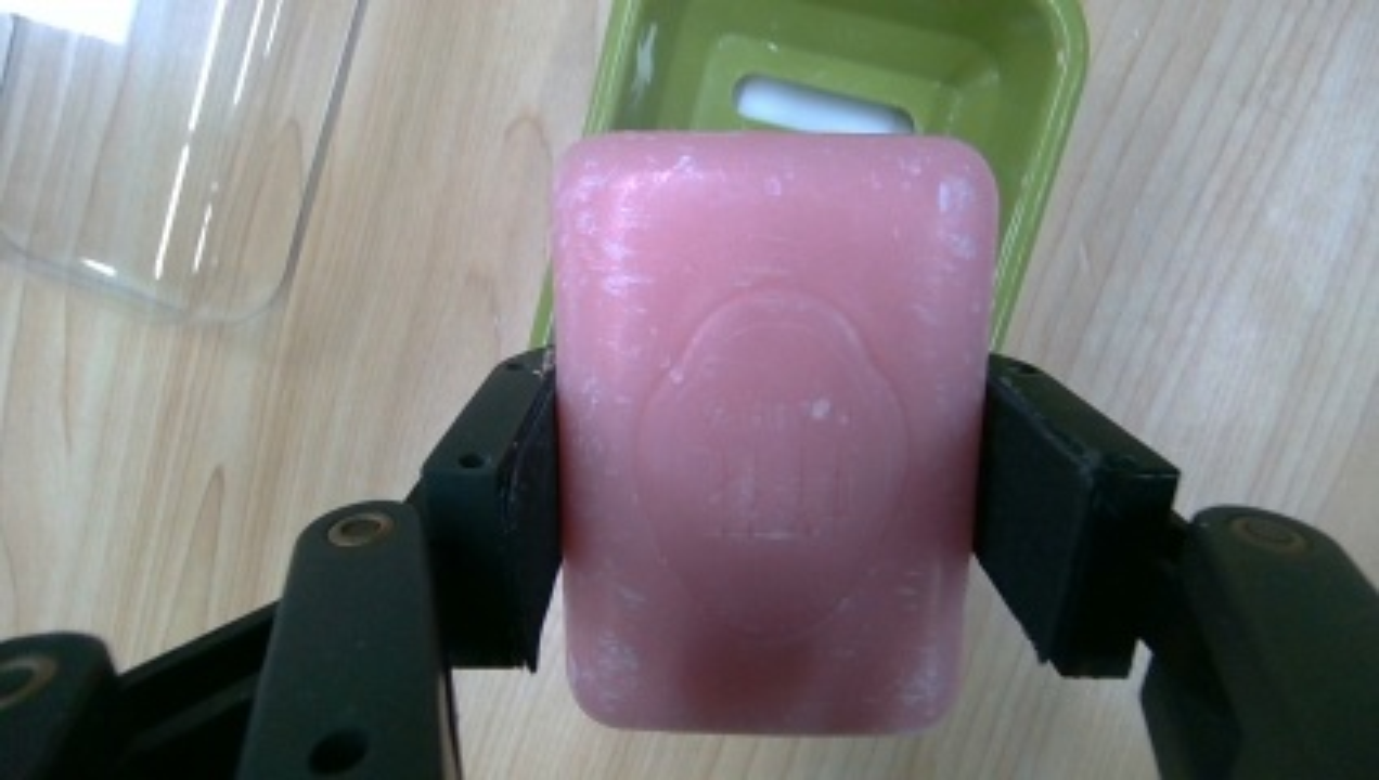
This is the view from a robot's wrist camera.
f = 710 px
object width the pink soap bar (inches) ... 1.9
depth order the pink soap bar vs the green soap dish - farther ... green soap dish
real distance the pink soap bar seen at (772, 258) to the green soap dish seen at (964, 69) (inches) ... 4.2
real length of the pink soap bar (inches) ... 2.8
